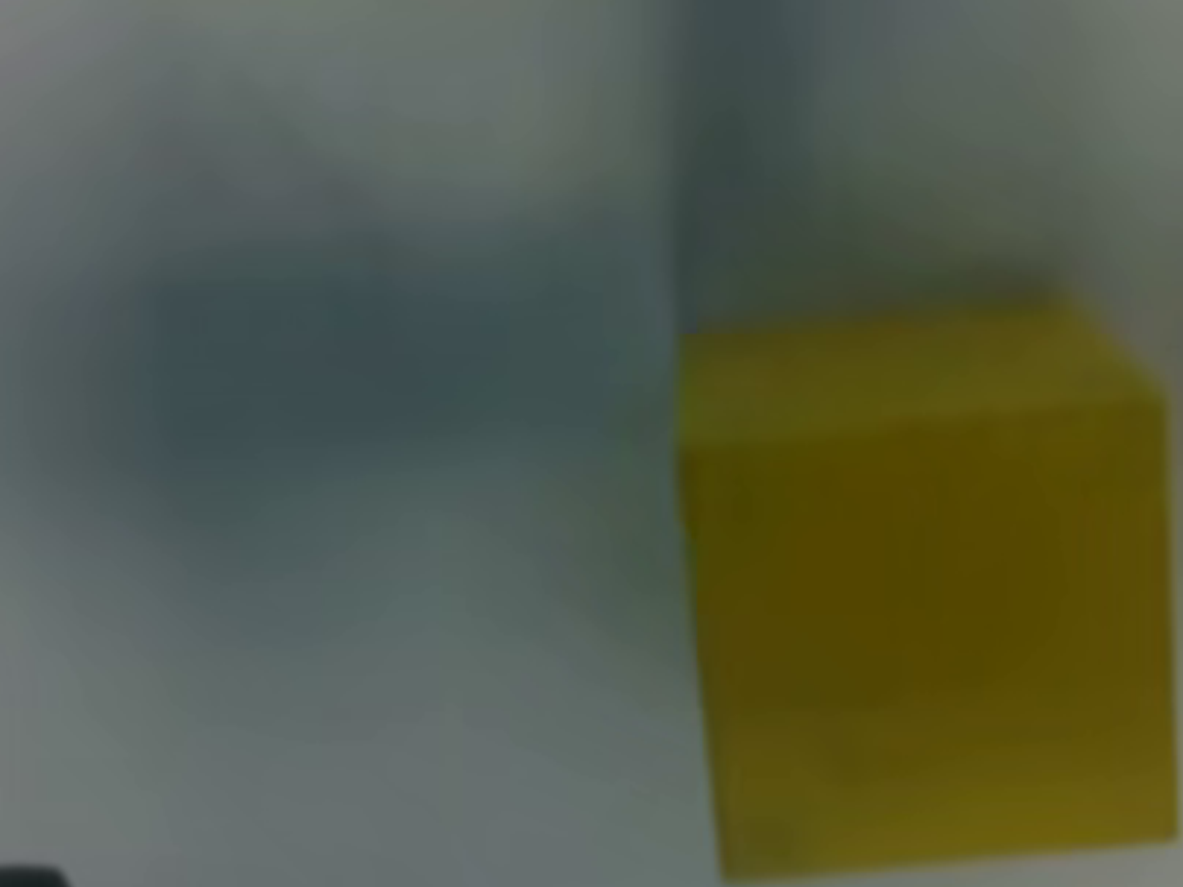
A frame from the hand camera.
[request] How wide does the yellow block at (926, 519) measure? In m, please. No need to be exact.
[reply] 0.04 meters
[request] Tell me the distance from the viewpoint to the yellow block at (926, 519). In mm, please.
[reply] 147 millimeters
